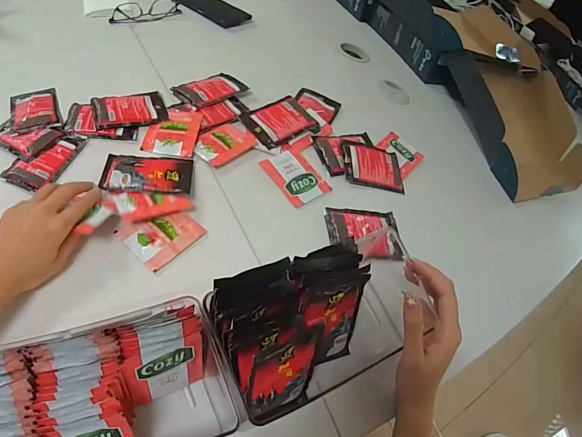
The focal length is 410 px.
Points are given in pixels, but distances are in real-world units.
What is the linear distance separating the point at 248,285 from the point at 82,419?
6.07 inches

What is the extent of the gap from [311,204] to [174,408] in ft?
0.911

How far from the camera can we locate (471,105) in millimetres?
694

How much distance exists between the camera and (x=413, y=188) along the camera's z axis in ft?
1.872

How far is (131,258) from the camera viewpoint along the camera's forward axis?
0.382m

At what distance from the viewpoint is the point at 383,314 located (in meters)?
0.433

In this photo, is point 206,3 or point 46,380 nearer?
point 46,380

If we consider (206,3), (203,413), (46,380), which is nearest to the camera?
(46,380)

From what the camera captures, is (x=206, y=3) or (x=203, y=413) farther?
(x=206, y=3)

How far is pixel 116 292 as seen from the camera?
0.359m

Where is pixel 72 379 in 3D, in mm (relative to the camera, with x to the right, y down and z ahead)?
(-146, 114, 239)

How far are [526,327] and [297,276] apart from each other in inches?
60.38

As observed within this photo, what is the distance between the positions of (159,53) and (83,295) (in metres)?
0.424

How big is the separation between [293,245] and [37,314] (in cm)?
27.5

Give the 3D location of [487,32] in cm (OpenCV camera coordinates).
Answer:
(54.6, -46.6, 90.5)

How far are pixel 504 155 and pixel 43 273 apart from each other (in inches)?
27.45

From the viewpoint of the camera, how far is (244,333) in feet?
0.958

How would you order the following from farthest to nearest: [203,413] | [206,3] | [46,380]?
[206,3] > [203,413] > [46,380]

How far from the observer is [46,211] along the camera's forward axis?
320 mm

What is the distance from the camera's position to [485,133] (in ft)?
2.206

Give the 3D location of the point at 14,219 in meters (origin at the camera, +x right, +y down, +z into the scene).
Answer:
(-0.245, -0.001, 0.307)

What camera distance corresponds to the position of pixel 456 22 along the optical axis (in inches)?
36.13

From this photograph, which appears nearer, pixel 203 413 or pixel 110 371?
pixel 110 371
